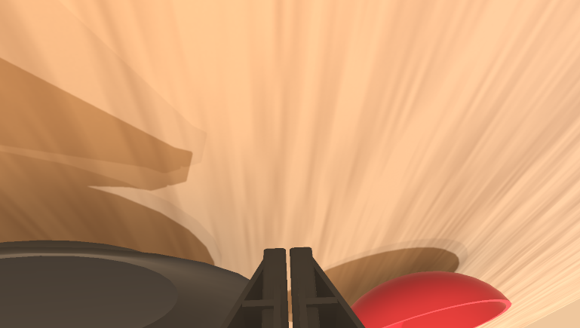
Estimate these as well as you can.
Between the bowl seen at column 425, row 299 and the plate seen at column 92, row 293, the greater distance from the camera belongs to the bowl.
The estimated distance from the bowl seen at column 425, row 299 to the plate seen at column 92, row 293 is 15.9 centimeters.
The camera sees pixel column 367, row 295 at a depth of 23.2 centimeters.
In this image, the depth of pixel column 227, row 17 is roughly 7.7 centimeters.
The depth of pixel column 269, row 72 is 9.1 centimeters.
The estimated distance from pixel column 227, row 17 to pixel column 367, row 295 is 19.7 centimeters.
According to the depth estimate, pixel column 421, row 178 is 14.8 centimeters from the camera.
